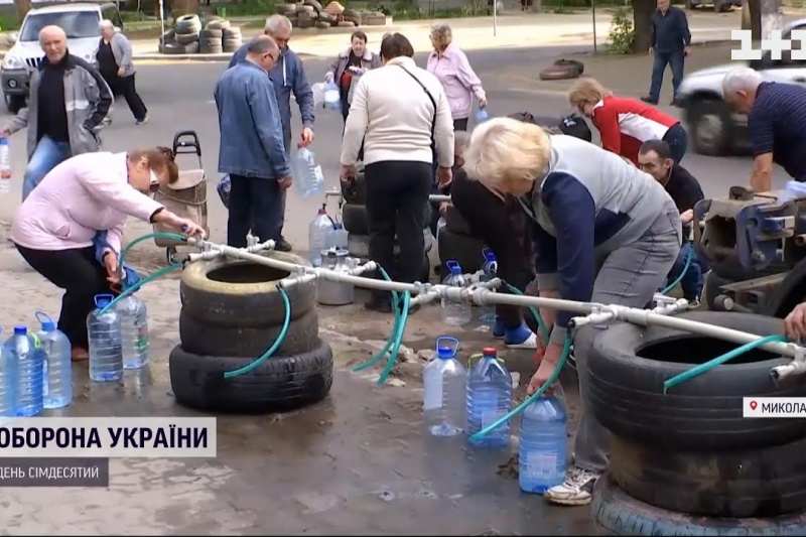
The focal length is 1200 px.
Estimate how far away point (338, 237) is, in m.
9.602
